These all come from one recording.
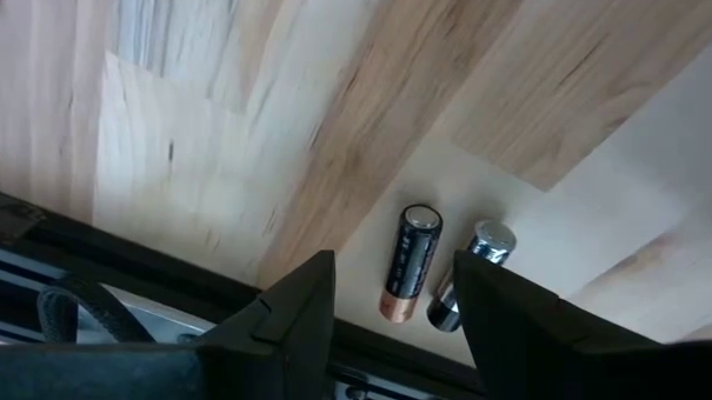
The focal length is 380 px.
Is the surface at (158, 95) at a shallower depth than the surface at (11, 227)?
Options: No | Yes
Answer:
Yes
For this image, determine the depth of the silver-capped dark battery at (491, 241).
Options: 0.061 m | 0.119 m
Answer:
0.119 m
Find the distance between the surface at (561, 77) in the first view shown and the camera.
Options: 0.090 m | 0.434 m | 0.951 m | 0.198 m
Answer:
0.090 m
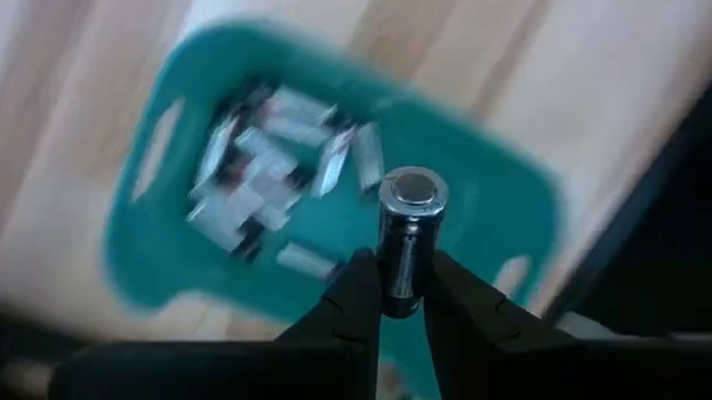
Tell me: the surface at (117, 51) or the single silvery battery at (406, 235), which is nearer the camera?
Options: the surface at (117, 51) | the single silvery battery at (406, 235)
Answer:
the single silvery battery at (406, 235)
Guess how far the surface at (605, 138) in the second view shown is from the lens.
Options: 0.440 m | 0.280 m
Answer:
0.280 m
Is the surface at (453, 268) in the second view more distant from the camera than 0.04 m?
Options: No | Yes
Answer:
Yes
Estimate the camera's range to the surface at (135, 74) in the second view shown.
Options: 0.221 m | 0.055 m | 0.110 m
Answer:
0.221 m
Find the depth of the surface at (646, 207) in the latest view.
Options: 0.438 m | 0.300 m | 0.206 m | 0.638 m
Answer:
0.300 m
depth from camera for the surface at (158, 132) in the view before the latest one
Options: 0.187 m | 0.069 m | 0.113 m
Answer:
0.113 m
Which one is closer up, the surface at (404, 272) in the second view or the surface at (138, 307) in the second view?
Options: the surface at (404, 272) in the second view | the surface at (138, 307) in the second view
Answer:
the surface at (404, 272) in the second view
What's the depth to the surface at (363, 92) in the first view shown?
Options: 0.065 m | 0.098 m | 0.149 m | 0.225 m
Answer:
0.098 m
